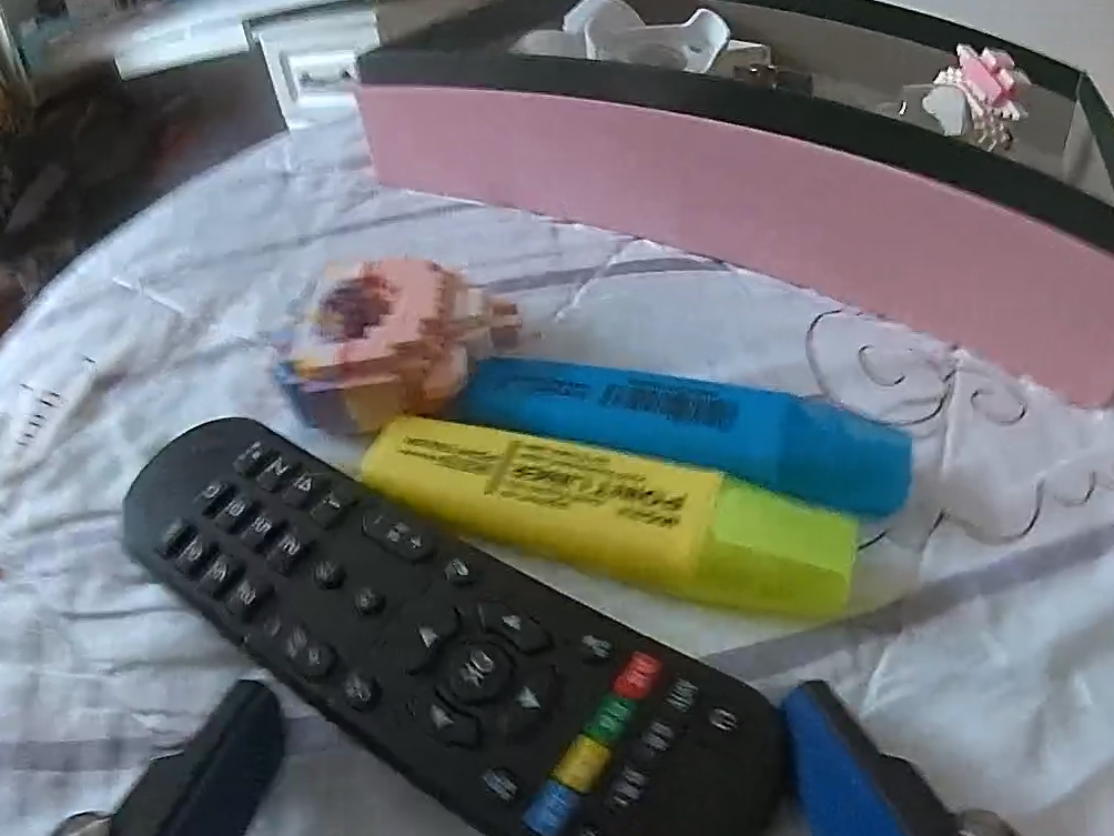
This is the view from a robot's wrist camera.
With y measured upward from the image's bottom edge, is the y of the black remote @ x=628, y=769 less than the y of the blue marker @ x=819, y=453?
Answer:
yes
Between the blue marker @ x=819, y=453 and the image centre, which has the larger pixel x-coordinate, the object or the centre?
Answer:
the object
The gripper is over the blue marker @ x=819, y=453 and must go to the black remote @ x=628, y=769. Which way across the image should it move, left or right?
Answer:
left
